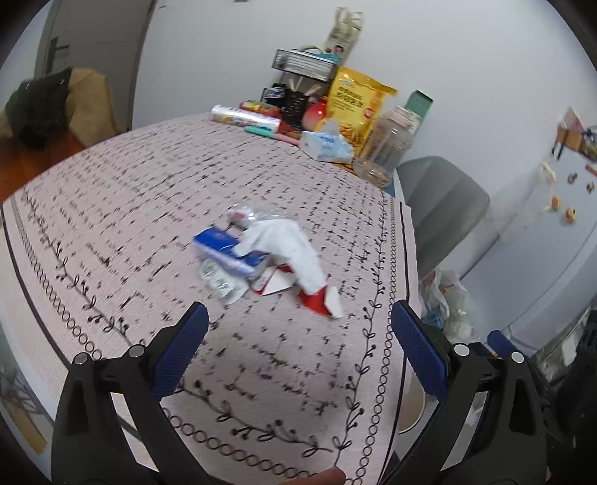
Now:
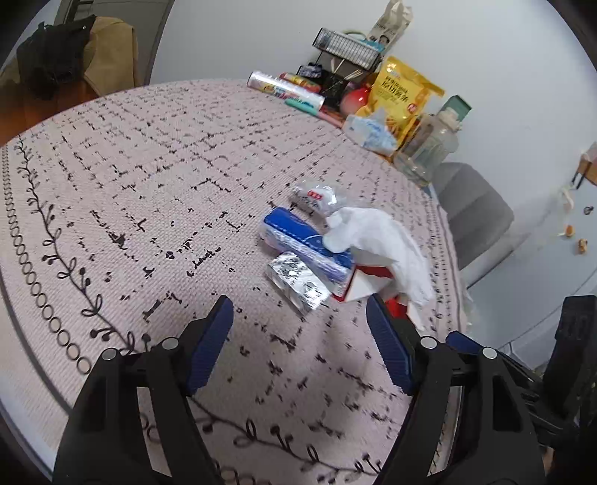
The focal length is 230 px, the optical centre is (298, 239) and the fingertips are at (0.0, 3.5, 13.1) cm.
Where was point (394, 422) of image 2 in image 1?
[309, 397]
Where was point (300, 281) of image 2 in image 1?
[215, 278]
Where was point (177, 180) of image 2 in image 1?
[143, 216]
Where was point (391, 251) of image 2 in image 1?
[285, 251]
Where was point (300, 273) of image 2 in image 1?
[215, 273]
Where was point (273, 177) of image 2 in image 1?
[217, 204]
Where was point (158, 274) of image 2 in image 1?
[130, 281]
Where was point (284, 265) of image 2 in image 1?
[204, 268]
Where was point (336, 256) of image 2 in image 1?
[244, 259]
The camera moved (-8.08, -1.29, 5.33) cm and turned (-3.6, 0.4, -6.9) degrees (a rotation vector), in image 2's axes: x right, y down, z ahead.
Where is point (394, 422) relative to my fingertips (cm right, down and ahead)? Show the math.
In image 1: (309, 397)
Lens distortion: too large to triangulate
Depth ≈ 12.3 cm
Right of the camera ≈ 7.4 cm
Down from the camera ≈ 14.2 cm
Offset = (right, down, depth) − fingertips = (7.4, 14.2, 12.3) − (0.0, 3.5, 13.1) = (7.4, 10.7, -0.8) cm
Would closing now pinch that exact spot? no
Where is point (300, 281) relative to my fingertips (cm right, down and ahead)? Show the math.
In image 1: (215, 278)
Lens distortion: small
With the camera's turn undone = (215, 278) rotated by (3.6, -0.4, 6.9) degrees = (211, 253)
Disparity in x = 211 − 300 = -89 px
Pixels from centre = 211 − 298 = -87 px
Depth = (focal length × move right − pixels from centre × move ahead) ÷ disparity = (230 × (-8.08) − (-87) × 5.33) ÷ (-89) = (-1858.4 − (-463.71)) ÷ (-89) = -1394.69 ÷ (-89) = 15.7 cm
Right of the camera = (x − centre x) × depth ÷ focal length = (300 − 298) × 15.7 ÷ 230 = 0.1 cm
Down from the camera = (y − centre y) × depth ÷ focal length = (281 − 239) × 15.7 ÷ 230 = 2.9 cm
Offset = (right, down, depth) − fingertips = (0.1, 2.9, 15.7) − (0.0, 3.5, 13.1) = (0.1, -0.6, 2.6) cm
Would closing now pinch that exact spot? no
